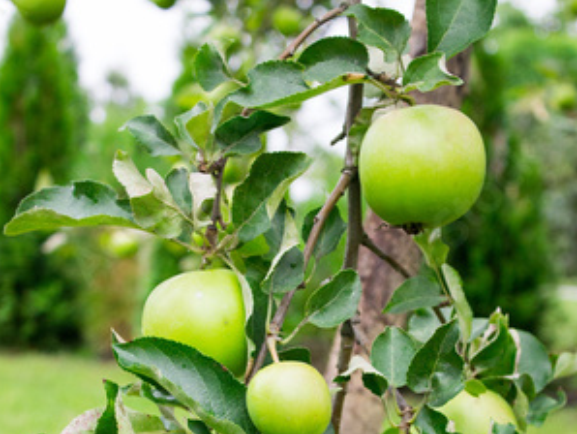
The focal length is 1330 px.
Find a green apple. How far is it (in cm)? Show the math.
Location: (423, 165)
Opposite edges: (363, 186), (483, 144)
Size in the image = √((483 − 363)² + (186 − 144)²) = 127 px
Actual size ≈ 7.2 cm
Depth = focal length × actual size / size in the image = 1330 × 7.2 / 127 = 75.4 cm
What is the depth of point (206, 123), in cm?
79.5
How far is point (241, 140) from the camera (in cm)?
80.7
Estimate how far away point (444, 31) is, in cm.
78.3
